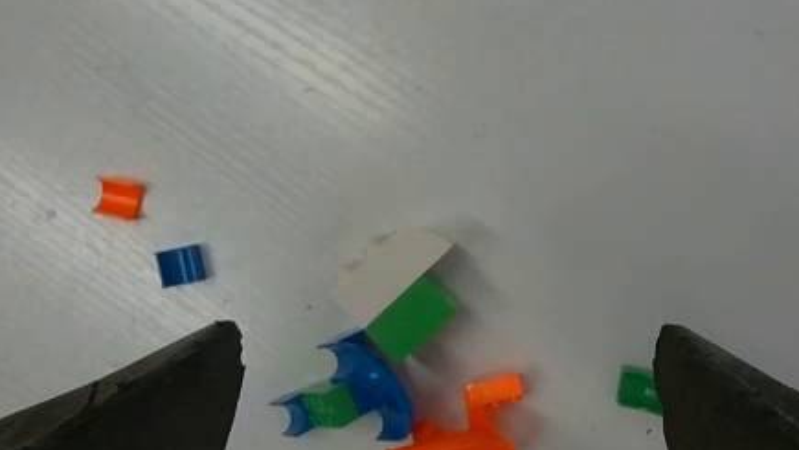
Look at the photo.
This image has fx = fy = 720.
How much does the green lego brick located at (x=421, y=311) measure along its longest side? Tell me briefly. Looks like 1.3 in.
Grasp planning: width of the green lego brick located at (x=421, y=311)? Tell me briefly. Roughly 0.8 in.
Work out how far the green lego brick located at (x=421, y=311) is from the camera's viewpoint. Answer in a sentence. Its depth is about 10.9 in.
